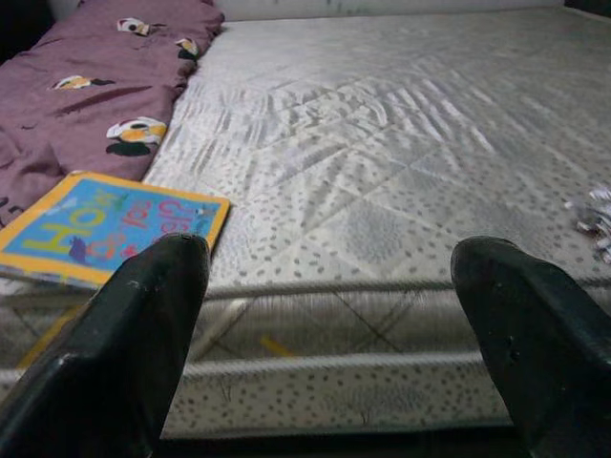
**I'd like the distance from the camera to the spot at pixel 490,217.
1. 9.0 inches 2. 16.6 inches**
2. 16.6 inches

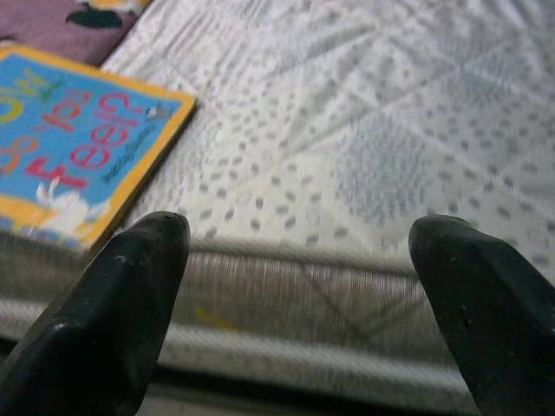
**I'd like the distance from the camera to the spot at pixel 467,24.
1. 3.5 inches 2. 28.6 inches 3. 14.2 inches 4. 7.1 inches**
3. 14.2 inches

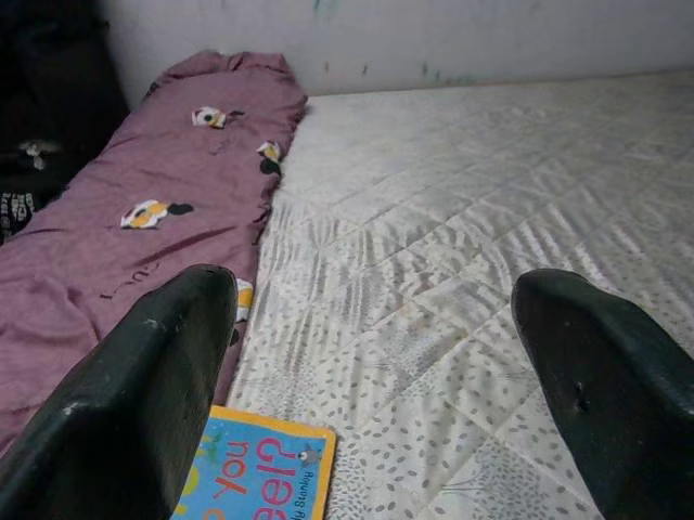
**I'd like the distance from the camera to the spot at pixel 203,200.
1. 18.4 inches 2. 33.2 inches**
2. 33.2 inches

